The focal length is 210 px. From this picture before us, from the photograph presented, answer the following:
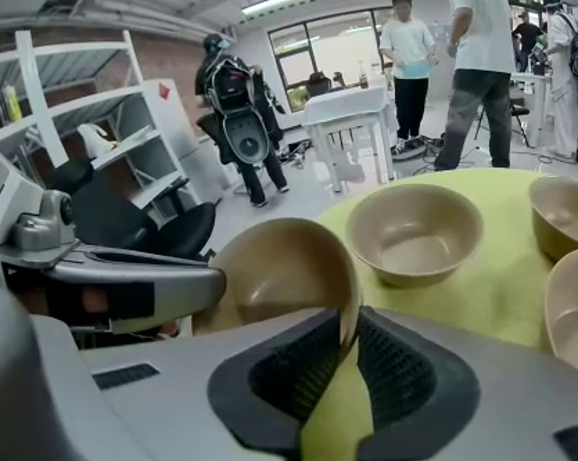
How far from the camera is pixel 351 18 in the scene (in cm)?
329.3

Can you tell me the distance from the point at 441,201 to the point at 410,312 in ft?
0.356

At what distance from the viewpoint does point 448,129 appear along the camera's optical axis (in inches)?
40.00

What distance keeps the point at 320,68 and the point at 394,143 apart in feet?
11.996

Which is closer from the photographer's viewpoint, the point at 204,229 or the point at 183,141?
the point at 204,229

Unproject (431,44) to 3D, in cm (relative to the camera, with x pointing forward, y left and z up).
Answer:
(127.1, -128.8, 185.3)

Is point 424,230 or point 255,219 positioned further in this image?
point 255,219

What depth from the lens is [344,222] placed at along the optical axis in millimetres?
258

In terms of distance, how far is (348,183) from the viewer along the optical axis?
6.208 feet

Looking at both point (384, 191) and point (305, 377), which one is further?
point (384, 191)

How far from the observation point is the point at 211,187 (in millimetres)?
2681

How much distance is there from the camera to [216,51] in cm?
143.7

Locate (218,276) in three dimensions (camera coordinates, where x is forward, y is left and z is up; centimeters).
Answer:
(14.7, 4.9, -3.1)

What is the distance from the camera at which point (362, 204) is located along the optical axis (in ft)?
0.619

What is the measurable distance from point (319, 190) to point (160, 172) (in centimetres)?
165.5

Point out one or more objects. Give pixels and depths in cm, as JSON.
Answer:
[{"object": "held bowl", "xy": [280, 267], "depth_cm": 16.0}]

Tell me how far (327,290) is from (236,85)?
188.8cm

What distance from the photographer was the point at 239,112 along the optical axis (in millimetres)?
1629
